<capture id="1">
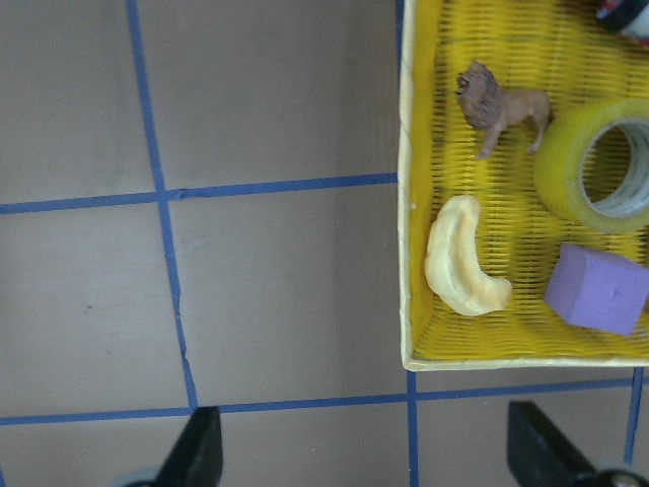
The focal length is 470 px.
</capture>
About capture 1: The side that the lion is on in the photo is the right.
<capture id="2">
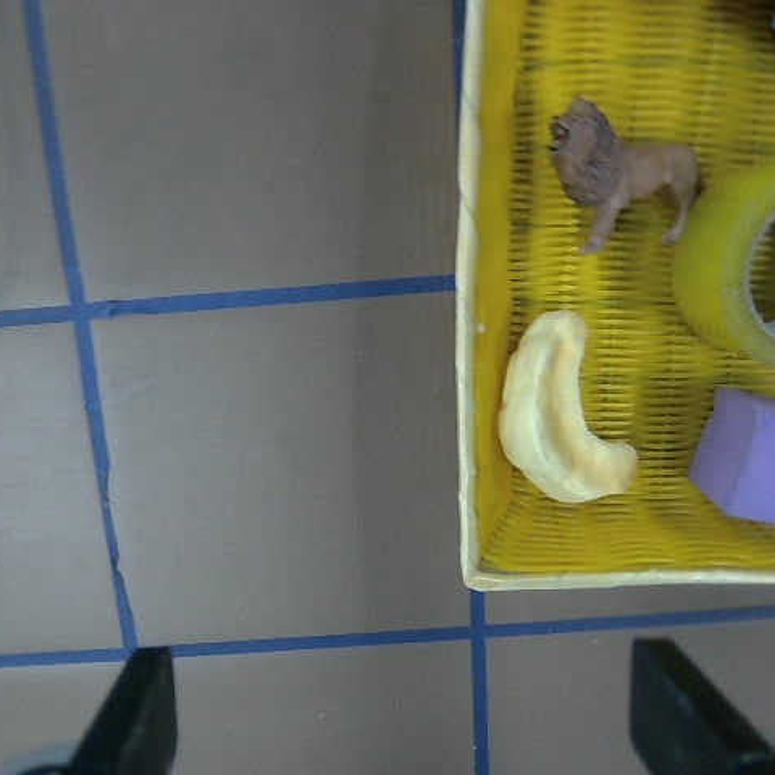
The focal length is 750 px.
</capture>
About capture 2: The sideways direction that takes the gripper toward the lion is right.
